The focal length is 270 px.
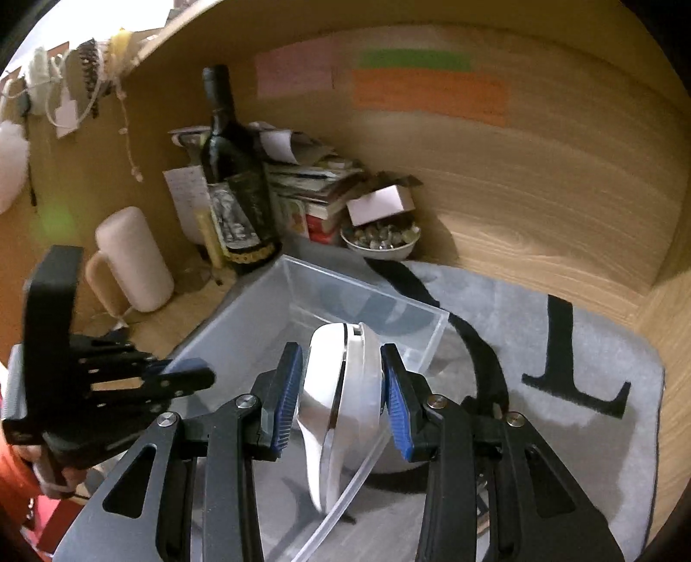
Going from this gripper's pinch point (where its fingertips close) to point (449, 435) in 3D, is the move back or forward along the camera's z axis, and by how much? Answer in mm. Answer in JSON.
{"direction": "back", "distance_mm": 70}

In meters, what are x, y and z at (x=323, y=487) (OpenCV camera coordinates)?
(-0.008, 0.094, 0.099)

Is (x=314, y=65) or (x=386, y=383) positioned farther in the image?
(x=314, y=65)

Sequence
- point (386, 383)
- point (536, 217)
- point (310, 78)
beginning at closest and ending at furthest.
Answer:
point (386, 383), point (536, 217), point (310, 78)

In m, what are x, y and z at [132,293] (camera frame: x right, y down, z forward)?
(-0.301, 0.010, 0.303)

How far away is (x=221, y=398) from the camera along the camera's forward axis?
0.224m

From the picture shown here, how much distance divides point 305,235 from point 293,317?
12.3cm

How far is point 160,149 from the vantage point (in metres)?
0.310

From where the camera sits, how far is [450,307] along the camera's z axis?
0.293 m

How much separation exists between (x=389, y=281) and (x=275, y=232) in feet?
0.514

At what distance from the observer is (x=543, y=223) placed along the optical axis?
0.277 meters

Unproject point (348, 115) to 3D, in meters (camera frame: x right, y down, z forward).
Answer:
(0.013, -0.247, 0.328)

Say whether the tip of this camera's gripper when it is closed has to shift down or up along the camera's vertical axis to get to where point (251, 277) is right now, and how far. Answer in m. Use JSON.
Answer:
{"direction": "up", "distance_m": 0.048}

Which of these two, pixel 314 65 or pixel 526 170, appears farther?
pixel 314 65

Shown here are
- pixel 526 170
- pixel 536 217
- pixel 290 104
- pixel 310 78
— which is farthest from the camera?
pixel 290 104

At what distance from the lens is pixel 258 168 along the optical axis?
0.268m

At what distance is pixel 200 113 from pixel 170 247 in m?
0.244

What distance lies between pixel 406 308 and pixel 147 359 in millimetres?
212

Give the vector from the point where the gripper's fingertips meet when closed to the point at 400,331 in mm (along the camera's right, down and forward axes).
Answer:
(52, 3, 101)

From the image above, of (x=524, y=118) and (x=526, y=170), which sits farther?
(x=526, y=170)

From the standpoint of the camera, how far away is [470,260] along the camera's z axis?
0.372 meters

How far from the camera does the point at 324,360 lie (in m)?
0.107

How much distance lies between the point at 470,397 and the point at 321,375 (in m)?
0.177

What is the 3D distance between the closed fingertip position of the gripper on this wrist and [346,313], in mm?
126

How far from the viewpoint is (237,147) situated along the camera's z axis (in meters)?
0.245

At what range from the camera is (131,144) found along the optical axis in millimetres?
261

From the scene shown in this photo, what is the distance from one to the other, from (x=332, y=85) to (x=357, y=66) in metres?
0.050
